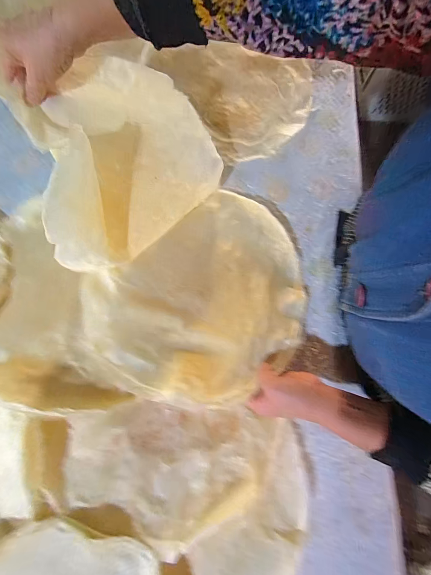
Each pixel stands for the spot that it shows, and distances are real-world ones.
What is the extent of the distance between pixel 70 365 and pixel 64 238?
19.1cm

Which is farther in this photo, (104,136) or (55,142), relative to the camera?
(104,136)

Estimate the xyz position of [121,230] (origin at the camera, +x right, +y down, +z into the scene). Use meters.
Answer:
(-0.148, -0.091, 0.429)

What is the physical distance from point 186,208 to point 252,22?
26.0 cm

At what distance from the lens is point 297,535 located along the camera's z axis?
0.395 meters

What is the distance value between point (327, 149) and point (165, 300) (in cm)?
43.1

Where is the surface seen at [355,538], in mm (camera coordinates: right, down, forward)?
(197, 350, 405)

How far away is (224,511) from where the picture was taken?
0.386 metres

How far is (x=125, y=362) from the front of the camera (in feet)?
1.372

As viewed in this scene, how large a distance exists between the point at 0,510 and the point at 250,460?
1.123 feet

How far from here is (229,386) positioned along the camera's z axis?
0.400 meters

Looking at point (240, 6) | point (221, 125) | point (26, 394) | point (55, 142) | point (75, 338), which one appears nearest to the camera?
point (240, 6)

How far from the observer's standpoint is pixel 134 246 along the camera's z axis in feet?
1.463

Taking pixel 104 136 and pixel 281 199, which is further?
pixel 281 199

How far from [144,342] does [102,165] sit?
271mm

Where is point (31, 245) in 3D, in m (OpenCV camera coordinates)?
(-0.309, -0.072, 0.460)

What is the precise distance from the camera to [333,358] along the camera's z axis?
453mm

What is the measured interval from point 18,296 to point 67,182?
0.235 m

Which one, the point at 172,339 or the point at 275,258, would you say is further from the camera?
the point at 275,258

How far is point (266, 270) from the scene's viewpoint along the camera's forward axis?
47.6cm

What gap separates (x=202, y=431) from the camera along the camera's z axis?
42.0 cm

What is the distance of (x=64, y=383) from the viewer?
0.407m

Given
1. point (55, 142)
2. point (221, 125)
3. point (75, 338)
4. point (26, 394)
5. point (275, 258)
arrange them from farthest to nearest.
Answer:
point (221, 125), point (275, 258), point (75, 338), point (26, 394), point (55, 142)
